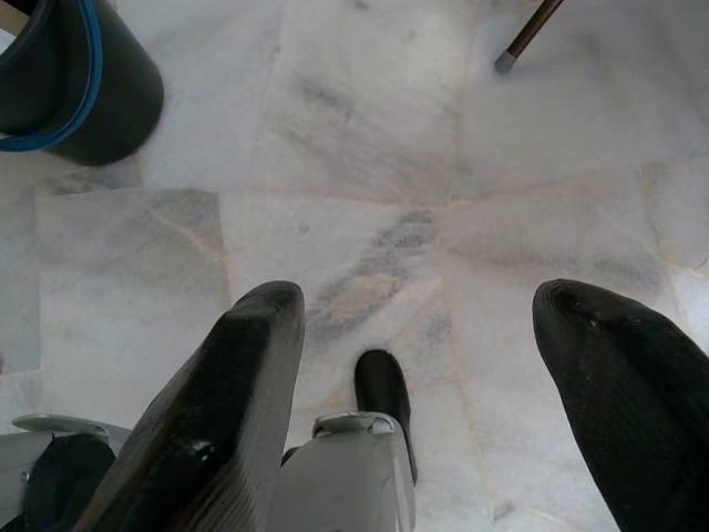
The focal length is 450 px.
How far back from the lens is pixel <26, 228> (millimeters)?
Close to 760 mm.
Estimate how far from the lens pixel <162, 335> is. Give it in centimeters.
Looks like 70.6 cm.
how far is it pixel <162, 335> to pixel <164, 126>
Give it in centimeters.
Just about 34.3 cm.
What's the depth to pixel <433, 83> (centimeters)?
70.8 cm or so.
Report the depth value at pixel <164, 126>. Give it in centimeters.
75.0 cm, roughly.
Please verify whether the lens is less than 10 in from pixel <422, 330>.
No.
